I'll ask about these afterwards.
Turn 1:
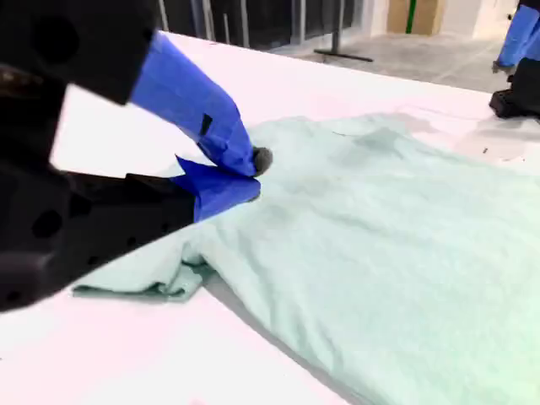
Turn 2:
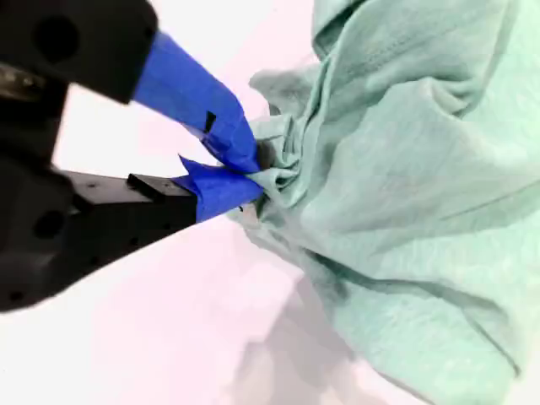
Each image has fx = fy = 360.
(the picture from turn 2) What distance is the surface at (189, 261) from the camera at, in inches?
7.6in
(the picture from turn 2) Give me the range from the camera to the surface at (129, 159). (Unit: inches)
9.5in
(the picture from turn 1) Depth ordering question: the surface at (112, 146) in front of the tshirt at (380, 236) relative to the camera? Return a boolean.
false
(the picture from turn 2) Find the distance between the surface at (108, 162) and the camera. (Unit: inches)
10.2in
